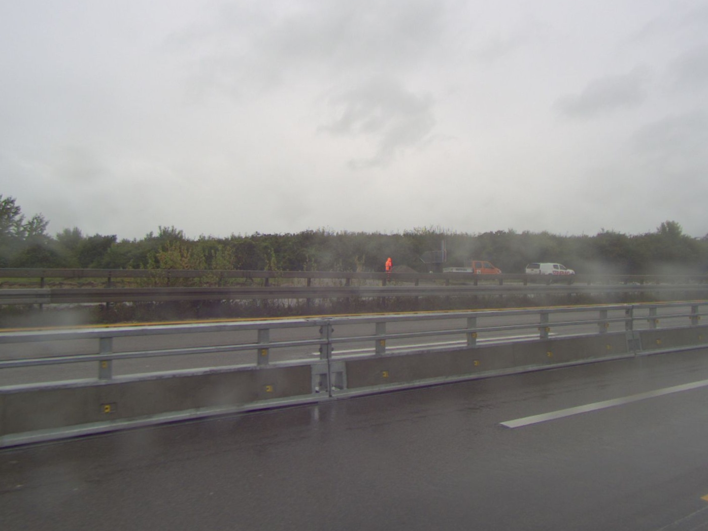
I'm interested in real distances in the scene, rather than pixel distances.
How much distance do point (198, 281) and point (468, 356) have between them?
7714mm

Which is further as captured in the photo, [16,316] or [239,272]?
[239,272]

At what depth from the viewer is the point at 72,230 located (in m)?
74.7

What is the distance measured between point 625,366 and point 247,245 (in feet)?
180

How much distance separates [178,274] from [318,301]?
4041 mm

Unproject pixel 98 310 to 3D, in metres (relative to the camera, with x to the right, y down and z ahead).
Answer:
(-5.84, 0.99, 11.06)

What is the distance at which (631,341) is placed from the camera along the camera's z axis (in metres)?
8.49

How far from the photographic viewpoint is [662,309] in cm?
970

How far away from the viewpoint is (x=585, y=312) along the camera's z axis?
7.92 m

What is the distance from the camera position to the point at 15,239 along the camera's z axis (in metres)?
44.2

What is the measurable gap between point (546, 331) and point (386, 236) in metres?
53.4

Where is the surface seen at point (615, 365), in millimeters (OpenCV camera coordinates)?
(4124, 1522, 8253)

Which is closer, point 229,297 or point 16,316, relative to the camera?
point 16,316

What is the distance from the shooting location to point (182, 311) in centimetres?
1206

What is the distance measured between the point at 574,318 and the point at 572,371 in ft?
2.70

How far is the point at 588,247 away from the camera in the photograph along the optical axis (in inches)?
2602

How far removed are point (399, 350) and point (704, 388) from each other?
24.1 feet

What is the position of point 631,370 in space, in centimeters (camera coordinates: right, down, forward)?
(483, 177, 916)

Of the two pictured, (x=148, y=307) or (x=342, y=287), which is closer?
(x=148, y=307)

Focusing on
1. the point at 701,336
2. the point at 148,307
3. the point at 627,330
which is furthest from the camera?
the point at 148,307

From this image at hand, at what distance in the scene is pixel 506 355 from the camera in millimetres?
7439

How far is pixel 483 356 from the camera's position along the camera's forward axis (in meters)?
6.74

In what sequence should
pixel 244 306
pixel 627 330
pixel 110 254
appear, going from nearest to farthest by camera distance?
1. pixel 627 330
2. pixel 244 306
3. pixel 110 254
